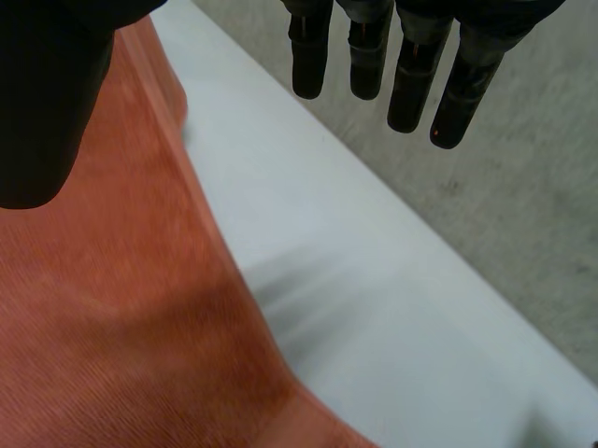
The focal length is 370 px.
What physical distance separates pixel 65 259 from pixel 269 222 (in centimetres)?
18.7

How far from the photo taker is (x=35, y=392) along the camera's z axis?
0.596 feet

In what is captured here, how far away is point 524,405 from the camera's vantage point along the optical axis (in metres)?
0.382

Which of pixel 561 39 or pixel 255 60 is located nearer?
pixel 561 39

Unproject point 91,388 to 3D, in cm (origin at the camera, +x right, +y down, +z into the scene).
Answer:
(-10.9, 9.0, 19.4)

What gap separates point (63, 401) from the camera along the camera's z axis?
0.604 ft

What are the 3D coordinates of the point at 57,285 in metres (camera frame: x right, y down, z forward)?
(-0.147, 0.040, 0.225)

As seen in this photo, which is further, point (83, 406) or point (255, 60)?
point (255, 60)

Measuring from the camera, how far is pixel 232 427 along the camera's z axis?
0.217 metres

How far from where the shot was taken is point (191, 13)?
2.547 ft

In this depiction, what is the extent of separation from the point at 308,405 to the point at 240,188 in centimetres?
22.7

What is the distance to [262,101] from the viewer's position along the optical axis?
2.024 feet

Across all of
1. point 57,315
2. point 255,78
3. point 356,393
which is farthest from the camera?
point 255,78

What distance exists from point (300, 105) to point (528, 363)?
1.811 feet

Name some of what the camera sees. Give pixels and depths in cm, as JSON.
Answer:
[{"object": "towel", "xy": [112, 327], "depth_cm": 22.4}]

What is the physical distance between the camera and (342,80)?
0.658 meters

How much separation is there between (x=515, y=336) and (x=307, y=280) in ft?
1.088

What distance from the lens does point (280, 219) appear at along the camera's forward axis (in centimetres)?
39.2
